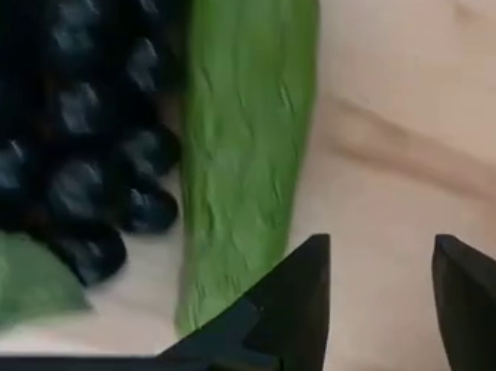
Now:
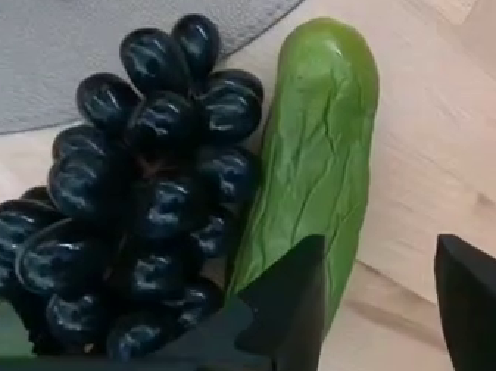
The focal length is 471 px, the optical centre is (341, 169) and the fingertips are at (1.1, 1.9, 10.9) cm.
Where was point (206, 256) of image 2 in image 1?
[147, 93]
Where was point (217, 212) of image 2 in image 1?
[143, 34]
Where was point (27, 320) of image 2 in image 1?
out of view
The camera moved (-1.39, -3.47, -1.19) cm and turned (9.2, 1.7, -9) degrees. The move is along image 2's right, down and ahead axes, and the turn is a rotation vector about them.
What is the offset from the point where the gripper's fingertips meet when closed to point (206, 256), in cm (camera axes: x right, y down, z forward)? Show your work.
Match in image 1: (147, 93)
Lens distortion: small
Corrected for the turn = (147, 93) rotated by (-9.2, -1.7, 9) degrees = (143, 138)
Parallax in y = 138 − 256 = -118 px
Pixels from centre = 138 − 169 = -31 px
Depth = (focal length × move down − pixels from centre × move ahead) ÷ parallax = (471 × (-3.47) − (-31) × (-1.19)) ÷ (-118) = (-1634.37 − 36.89) ÷ (-118) = -1671.26 ÷ (-118) = 14.2 cm
Right of the camera = (x − centre x) × depth ÷ focal length = (206 − 341) × 14.2 ÷ 471 = -4.1 cm
Down from the camera = (y − centre y) × depth ÷ focal length = (256 − 169) × 14.2 ÷ 471 = 2.6 cm
Offset = (right, down, depth) − fingertips = (-4.1, 2.6, 14.2) − (1.1, 1.9, 10.9) = (-5.2, 0.7, 3.3) cm
Would closing now pinch that exact spot? no
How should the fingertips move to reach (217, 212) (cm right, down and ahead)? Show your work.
Match in image 1: (143, 34)
Lens distortion: small
Corrected for the turn = (143, 34) rotated by (-9.2, -1.7, 9) degrees = (151, 82)
Parallax in y = 82 − 212 = -130 px
Pixels from centre = 82 − 169 = -87 px
Depth = (focal length × move down − pixels from centre × move ahead) ÷ parallax = (471 × (-3.47) − (-87) × (-1.19)) ÷ (-130) = (-1634.37 − 103.53) ÷ (-130) = -1737.9 ÷ (-130) = 13.4 cm
Right of the camera = (x − centre x) × depth ÷ focal length = (217 − 341) × 13.4 ÷ 471 = -3.5 cm
Down from the camera = (y − centre y) × depth ÷ focal length = (212 − 169) × 13.4 ÷ 471 = 1.2 cm
Offset = (right, down, depth) − fingertips = (-3.5, 1.2, 13.4) − (1.1, 1.9, 10.9) = (-4.6, -0.7, 2.5) cm
Would closing now pinch that exact spot? no
